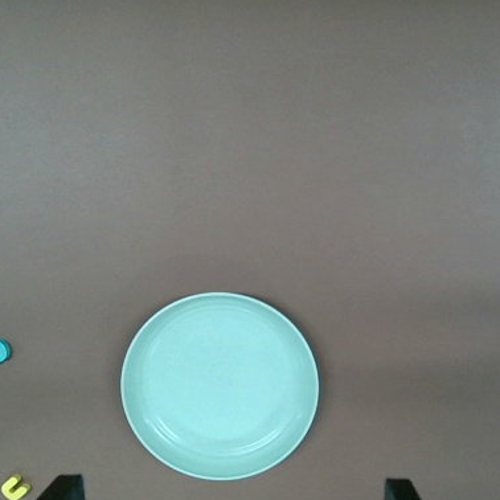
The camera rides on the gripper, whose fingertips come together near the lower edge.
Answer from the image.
### Measure how far the blue plate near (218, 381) is from the gripper's fingertips. Report lengths in inches. Round it. Don't use digits.
fifteen inches

